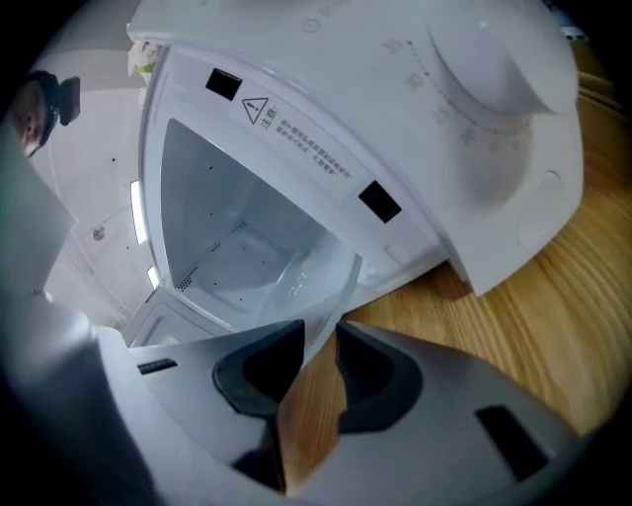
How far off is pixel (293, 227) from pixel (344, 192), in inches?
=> 12.7 inches.
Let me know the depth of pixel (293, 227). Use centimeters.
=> 38.1 centimeters.
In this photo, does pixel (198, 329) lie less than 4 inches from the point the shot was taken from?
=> Nope.
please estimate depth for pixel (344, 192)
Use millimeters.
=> 70 millimeters.
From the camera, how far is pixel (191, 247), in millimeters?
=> 215 millimeters.
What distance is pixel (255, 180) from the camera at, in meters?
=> 0.300 meters.
